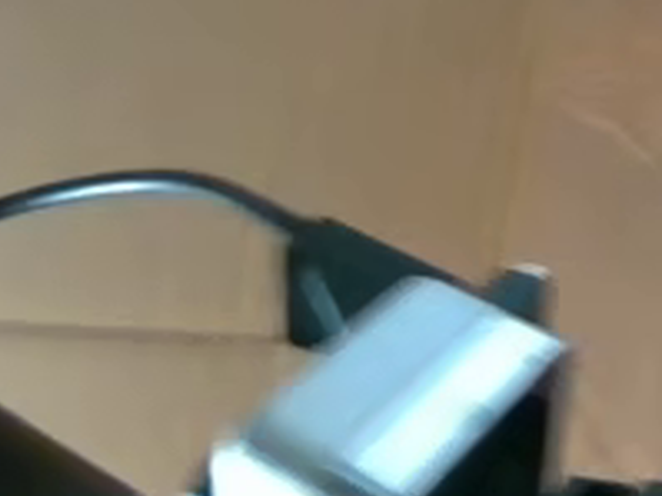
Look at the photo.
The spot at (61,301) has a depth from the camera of 38.2 inches.
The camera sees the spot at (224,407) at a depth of 39.8 inches.
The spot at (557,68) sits 33.6 inches from the camera.
